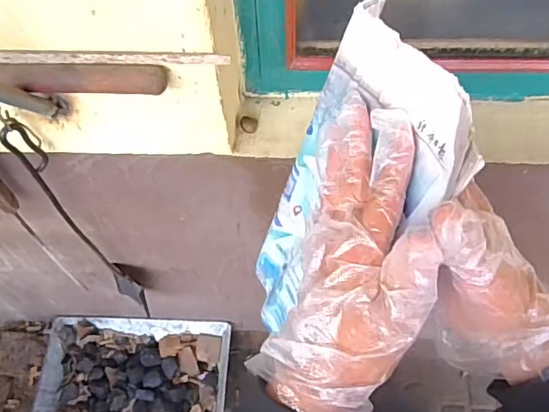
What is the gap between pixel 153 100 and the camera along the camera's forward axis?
62.7 centimetres

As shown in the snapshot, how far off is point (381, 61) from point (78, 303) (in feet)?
3.74

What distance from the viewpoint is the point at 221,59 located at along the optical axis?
0.56m

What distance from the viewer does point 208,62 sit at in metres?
0.56

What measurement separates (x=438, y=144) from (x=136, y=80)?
1.231 ft

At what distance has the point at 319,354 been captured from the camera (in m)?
0.29

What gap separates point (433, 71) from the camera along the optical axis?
28.6 cm

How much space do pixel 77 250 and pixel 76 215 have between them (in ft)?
0.59

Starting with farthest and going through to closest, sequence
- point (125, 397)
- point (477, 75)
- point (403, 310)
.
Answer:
point (125, 397), point (477, 75), point (403, 310)

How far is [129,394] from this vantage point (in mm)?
1278

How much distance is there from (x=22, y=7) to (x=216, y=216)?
16.86 inches

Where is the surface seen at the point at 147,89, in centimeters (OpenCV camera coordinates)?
(-14.1, -12.9, 56.1)

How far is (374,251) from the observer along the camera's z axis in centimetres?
28.8

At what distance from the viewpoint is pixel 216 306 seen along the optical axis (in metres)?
1.16

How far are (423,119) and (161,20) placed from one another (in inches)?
13.13

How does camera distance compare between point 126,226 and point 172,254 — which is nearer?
point 126,226

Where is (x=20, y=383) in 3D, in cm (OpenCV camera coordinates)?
(-65.4, 45.6, 129.1)

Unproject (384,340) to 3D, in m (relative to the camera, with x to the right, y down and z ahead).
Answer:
(0.060, 0.073, 0.276)

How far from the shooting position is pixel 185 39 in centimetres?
54.2

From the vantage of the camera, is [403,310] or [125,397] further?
[125,397]

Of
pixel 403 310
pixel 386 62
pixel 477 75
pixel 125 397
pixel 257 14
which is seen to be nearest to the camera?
pixel 403 310

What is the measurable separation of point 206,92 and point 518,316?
437mm

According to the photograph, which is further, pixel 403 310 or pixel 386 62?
pixel 386 62
